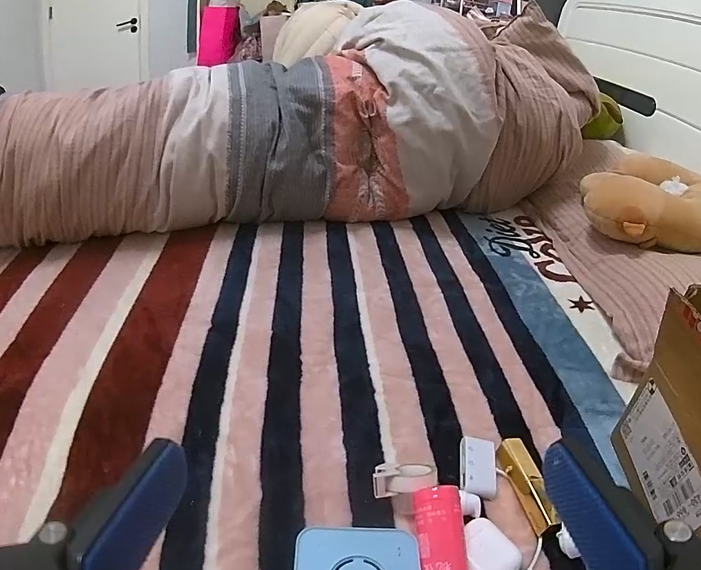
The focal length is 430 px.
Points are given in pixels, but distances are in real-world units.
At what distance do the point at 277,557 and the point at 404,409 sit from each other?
17.5 centimetres

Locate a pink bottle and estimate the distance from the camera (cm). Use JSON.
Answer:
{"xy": [440, 566], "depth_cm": 21.5}

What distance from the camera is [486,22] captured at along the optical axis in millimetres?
720

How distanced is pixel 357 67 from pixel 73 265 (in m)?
0.52

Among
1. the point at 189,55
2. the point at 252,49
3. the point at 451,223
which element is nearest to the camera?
the point at 451,223

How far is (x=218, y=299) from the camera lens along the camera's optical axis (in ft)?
1.61

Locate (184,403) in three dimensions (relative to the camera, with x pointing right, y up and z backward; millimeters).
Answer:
(-151, -105, -352)

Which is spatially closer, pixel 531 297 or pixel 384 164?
pixel 531 297

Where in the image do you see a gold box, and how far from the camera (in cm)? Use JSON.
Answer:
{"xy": [527, 479], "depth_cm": 28.8}

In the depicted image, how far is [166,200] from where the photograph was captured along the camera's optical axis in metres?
0.56

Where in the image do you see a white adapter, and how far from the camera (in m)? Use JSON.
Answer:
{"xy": [478, 465], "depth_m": 0.304}

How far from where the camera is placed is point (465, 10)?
1767mm

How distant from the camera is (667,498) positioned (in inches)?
9.04

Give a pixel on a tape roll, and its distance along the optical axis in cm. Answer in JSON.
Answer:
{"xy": [402, 477], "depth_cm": 27.9}

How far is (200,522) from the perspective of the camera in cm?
25.7

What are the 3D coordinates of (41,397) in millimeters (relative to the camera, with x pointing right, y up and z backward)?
(-308, -104, -328)

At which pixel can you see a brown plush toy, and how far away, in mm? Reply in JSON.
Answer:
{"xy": [658, 203], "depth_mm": 486}

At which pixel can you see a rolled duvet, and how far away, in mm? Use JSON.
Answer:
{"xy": [229, 147], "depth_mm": 548}

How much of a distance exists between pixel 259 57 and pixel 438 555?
2610 mm

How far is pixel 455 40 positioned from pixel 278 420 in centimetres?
55.9

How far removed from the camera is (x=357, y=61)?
0.61 m

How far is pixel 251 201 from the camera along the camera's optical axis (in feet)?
1.98

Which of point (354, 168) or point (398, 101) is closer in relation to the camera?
point (398, 101)
